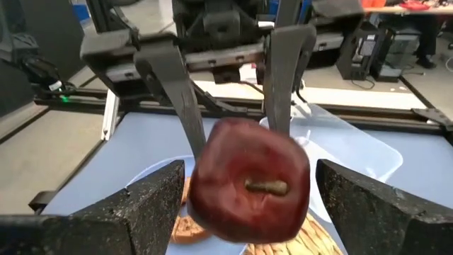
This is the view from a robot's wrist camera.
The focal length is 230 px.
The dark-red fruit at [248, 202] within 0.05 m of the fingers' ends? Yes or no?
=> yes
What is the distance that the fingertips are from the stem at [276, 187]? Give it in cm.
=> 1.8 cm
